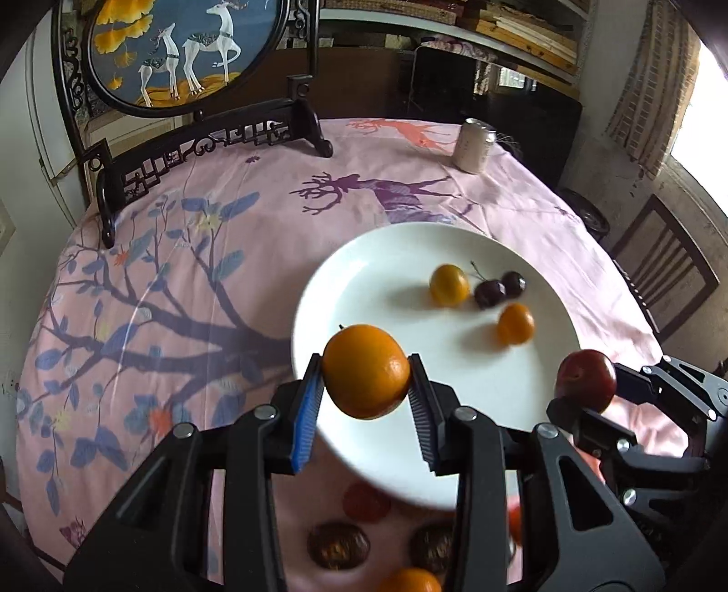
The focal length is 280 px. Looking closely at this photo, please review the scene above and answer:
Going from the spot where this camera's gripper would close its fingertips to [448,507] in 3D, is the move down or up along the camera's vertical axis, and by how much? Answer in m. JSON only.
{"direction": "down", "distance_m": 0.095}

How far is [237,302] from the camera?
23.6 centimetres

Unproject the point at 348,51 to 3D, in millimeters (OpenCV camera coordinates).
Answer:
(-57, -892, 768)

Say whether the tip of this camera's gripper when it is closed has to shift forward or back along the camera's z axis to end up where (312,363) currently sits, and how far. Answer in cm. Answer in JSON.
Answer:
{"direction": "back", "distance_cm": 2.3}

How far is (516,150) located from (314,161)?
1.15 metres

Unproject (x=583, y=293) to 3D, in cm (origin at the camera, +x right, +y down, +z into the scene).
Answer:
(28.7, 0.7, 28.3)

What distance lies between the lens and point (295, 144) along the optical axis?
44.2cm

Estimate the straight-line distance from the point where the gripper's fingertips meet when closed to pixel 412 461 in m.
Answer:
0.10

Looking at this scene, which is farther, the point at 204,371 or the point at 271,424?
the point at 204,371

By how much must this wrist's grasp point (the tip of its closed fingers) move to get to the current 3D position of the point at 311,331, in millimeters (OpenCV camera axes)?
(-38, -4, 69)

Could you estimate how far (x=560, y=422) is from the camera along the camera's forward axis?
105mm

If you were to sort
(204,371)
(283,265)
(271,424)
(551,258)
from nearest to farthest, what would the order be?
(271,424), (204,371), (283,265), (551,258)

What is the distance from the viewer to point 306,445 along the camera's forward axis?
0.250 ft

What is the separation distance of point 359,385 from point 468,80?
272.9cm

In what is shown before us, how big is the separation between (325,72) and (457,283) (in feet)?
3.38

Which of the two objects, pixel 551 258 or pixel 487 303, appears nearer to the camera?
pixel 487 303

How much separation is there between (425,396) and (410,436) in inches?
4.34

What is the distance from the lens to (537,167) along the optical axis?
1.17 metres

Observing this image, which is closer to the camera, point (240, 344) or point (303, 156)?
point (240, 344)

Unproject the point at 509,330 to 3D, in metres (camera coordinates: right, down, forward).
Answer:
(0.125, 0.036, 0.215)

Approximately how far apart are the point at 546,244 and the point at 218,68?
53.8cm

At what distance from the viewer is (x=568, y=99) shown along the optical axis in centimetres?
87.8

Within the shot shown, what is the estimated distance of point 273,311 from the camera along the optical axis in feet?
0.77

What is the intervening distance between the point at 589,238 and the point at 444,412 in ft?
1.55

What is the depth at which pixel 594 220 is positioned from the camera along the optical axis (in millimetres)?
1007

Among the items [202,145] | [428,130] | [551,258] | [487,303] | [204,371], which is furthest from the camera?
[428,130]

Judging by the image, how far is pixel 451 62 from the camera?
1.82 m
